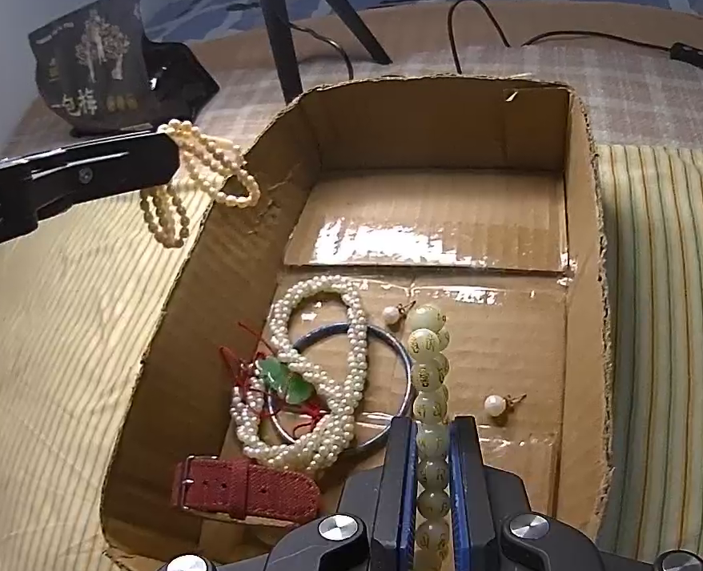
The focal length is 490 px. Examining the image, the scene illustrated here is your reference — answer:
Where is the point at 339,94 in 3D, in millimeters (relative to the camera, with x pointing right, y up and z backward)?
(-9, 109, -269)

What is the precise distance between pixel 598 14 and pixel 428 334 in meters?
0.435

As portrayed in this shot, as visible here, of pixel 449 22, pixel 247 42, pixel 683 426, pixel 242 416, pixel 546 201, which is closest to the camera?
pixel 683 426

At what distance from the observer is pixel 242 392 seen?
0.227m

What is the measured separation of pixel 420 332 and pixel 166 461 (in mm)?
141

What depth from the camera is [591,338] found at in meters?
0.159

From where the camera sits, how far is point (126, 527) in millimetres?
163

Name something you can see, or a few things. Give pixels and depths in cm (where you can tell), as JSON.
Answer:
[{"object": "green bead bracelet", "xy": [430, 363]}, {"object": "box", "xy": [591, 221], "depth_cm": 18.0}]

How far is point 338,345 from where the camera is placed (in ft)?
0.780

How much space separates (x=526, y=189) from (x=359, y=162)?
0.104m

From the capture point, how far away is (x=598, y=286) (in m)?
0.156

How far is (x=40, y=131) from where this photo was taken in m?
0.572

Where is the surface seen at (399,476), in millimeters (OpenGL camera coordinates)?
(9, -38, -92)

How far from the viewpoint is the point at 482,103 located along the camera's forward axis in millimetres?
247

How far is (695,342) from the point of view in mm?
183

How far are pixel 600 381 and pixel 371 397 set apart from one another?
0.107 m

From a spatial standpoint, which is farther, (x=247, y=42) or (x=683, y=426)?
(x=247, y=42)

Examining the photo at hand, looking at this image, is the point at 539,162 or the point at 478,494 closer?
the point at 478,494
